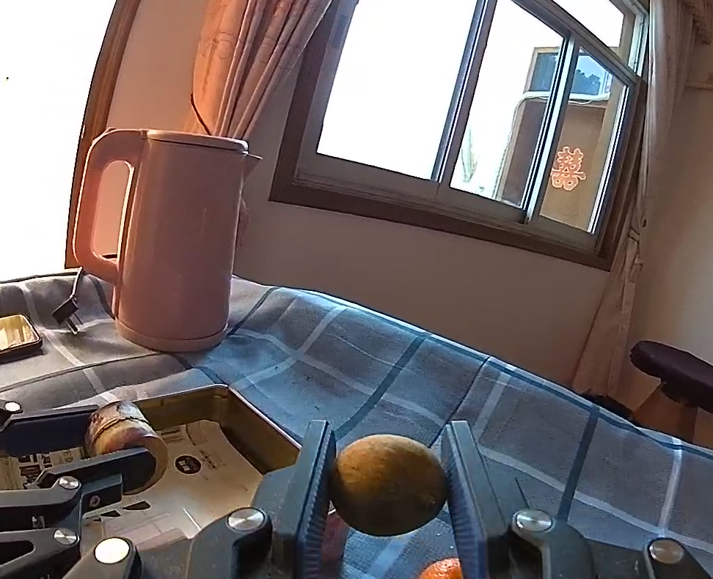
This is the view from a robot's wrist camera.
**Give me the depth of the spot at 693,60. No need to be exact.**
1865 mm

**In this picture, how far from the camera is the brownish round fruit? No need to be exact. (Use "absent" if it's out of view.)**
94 mm

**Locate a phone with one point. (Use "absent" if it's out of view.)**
absent

